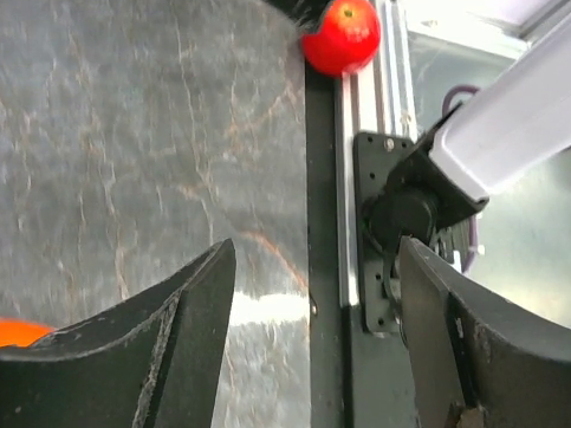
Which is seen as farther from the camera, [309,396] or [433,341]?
[309,396]

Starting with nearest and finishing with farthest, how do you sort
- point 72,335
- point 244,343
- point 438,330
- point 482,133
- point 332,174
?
point 72,335
point 438,330
point 482,133
point 244,343
point 332,174

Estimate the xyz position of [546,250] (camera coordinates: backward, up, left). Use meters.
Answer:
(-0.509, -0.042, -0.299)

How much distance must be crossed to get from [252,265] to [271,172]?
3.52 inches

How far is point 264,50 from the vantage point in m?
0.468

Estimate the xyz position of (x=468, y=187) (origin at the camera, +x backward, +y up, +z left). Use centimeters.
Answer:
(-30.1, 1.8, -12.3)

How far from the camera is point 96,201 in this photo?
378mm

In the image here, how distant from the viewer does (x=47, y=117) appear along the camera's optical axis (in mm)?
385

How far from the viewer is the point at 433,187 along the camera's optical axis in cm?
32.1

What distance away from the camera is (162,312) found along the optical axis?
90 mm

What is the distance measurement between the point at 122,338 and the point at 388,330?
1.207ft

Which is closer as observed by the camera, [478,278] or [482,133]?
[482,133]

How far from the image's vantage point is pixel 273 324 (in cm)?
39.3

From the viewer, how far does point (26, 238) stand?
0.355 metres

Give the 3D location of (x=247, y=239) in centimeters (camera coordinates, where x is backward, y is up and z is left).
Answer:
(-40.7, -2.2, 3.2)

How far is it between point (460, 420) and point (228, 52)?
428mm

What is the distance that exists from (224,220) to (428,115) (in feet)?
0.873

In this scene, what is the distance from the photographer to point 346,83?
19.22 inches

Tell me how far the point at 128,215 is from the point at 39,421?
0.342 metres

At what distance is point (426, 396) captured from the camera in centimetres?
11.3

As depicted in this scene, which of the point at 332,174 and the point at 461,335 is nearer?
the point at 461,335

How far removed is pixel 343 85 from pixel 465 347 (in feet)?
1.427

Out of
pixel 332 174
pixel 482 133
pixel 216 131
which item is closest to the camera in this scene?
pixel 482 133
